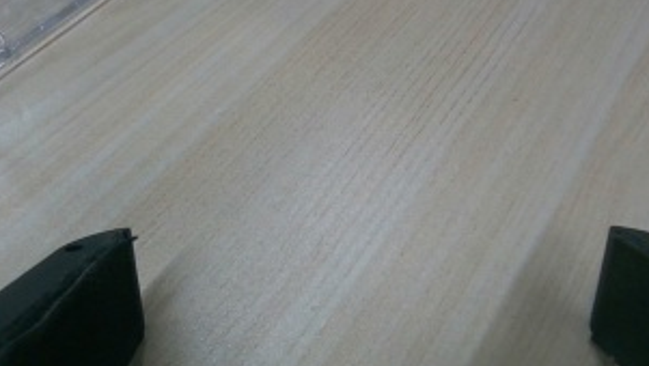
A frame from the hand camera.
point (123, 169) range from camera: 12.6 centimeters
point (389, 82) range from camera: 14.2 centimeters
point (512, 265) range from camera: 11.1 centimeters
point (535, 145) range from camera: 13.0 centimeters
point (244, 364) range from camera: 10.0 centimeters
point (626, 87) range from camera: 14.0 centimeters
